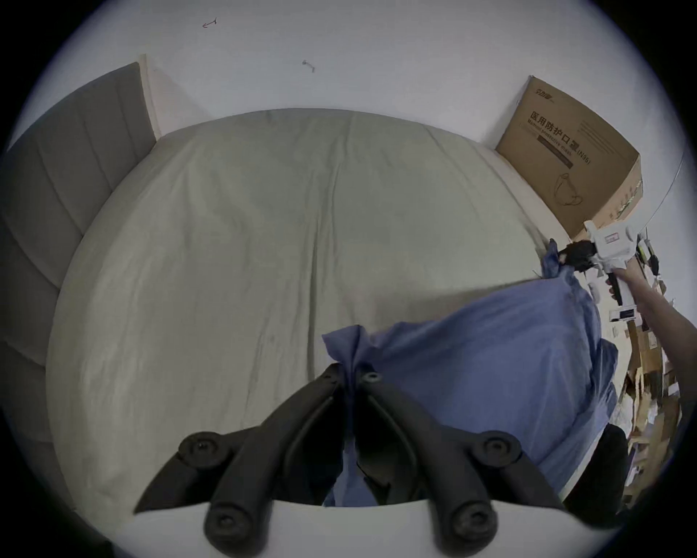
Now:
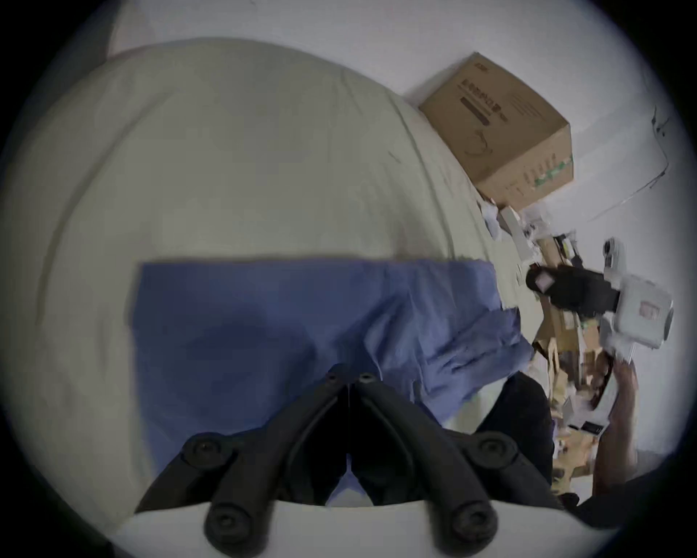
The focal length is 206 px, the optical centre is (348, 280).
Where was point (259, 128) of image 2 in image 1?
[461, 326]
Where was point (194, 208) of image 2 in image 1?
hidden
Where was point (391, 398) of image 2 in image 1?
on the gripper
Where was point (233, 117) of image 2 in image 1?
[434, 315]
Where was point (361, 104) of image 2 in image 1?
[487, 207]
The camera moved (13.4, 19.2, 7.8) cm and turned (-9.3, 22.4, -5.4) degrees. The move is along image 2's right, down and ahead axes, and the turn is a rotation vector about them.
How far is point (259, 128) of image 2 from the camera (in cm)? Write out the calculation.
Same point in image 1: (461, 326)
Lens distortion: too large to triangulate
Depth ≈ 17.6 cm
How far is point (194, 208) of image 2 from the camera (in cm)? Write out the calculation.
Same point in image 1: hidden, so can't triangulate
Depth ≈ 11.8 cm
